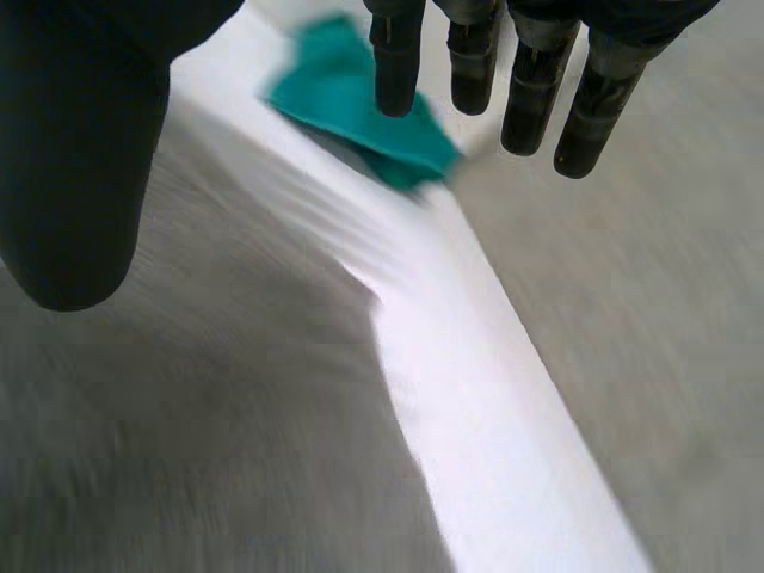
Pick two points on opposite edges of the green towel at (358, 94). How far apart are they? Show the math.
Real span ≈ 23.9 cm
Opposite edges: (296, 53), (455, 159)
Span in the image = √((455 - 296)² + (159 - 53)²) = 191 px
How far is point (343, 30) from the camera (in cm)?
59.6
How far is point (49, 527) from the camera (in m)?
0.14
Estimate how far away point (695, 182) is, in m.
0.60
